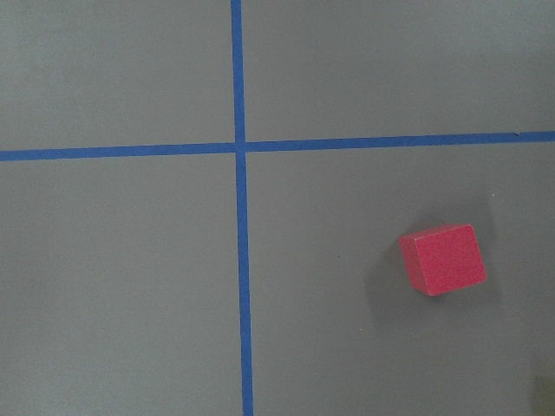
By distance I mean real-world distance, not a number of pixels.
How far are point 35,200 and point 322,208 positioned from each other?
28.1cm

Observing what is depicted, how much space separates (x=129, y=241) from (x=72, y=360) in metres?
0.127

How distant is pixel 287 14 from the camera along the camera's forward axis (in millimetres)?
398

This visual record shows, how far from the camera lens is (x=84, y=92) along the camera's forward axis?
398 millimetres

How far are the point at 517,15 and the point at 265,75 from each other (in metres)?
0.255

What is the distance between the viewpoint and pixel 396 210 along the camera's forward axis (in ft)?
1.277

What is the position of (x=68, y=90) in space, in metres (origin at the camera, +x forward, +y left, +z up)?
(0.398, 0.207, 0.118)

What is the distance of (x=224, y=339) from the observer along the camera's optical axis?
38.7 centimetres

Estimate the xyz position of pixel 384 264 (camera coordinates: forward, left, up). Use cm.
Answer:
(38.7, -10.3, -5.3)

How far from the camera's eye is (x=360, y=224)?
1.277 feet

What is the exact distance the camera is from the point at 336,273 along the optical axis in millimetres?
388

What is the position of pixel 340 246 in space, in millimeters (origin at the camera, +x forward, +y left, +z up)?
(389, -61, -36)

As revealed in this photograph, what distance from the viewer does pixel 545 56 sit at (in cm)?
39.2

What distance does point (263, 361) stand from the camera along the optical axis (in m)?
0.386

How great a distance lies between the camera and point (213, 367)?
1.267ft

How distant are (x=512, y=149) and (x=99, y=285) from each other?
1.383 ft

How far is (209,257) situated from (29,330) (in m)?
0.189

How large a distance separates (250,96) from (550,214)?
312 mm
